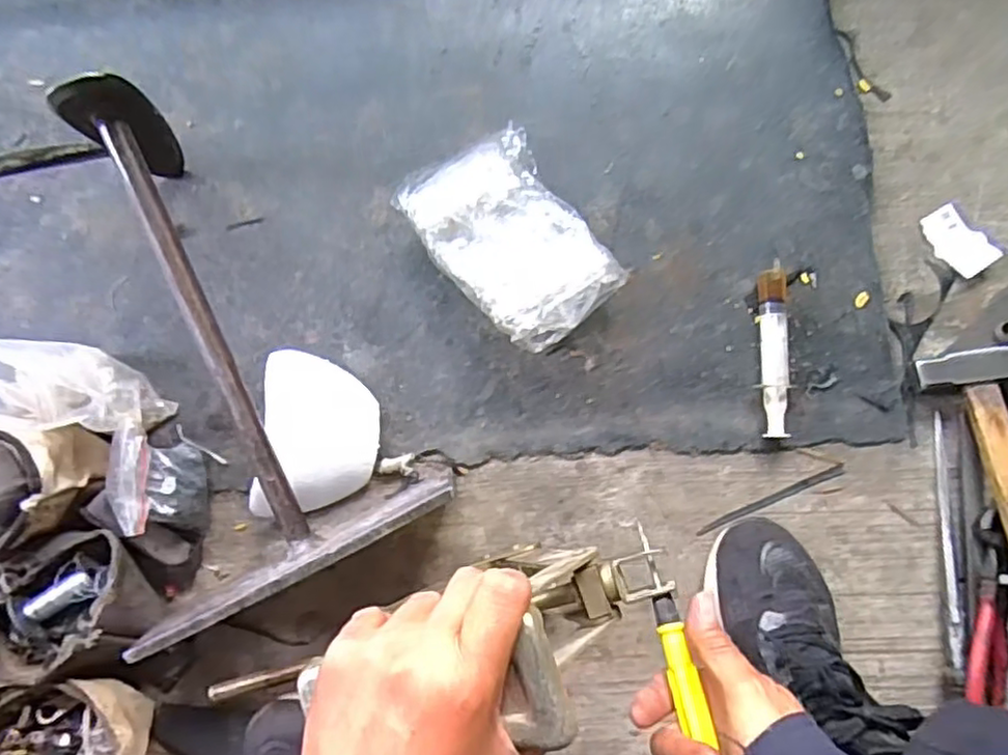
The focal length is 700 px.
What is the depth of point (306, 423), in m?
0.533
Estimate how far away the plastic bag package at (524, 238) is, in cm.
55.9
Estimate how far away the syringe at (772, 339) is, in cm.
57.7
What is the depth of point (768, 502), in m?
0.585
